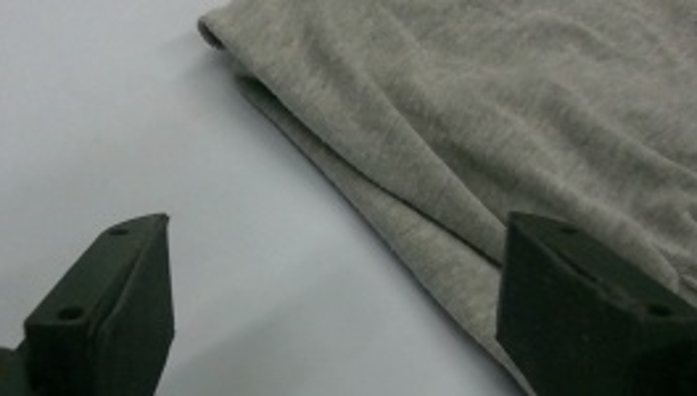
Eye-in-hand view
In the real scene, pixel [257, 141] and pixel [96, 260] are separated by 10.2 centimeters, point to point.
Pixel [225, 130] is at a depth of 17.7 centimeters.
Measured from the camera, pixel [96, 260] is 8.0 centimeters away.
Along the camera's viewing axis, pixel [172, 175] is 16.4 centimeters out.
